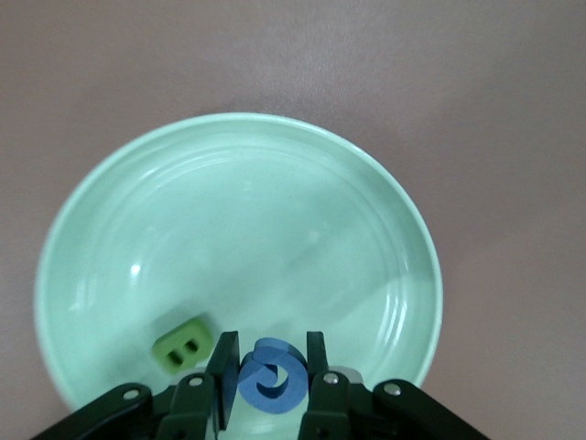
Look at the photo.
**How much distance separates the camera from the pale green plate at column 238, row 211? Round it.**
7 in

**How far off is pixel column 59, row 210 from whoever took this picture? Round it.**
7 in

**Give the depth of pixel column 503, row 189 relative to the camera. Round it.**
8 in

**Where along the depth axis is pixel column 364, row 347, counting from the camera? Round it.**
8 in

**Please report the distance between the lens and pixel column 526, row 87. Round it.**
7 in

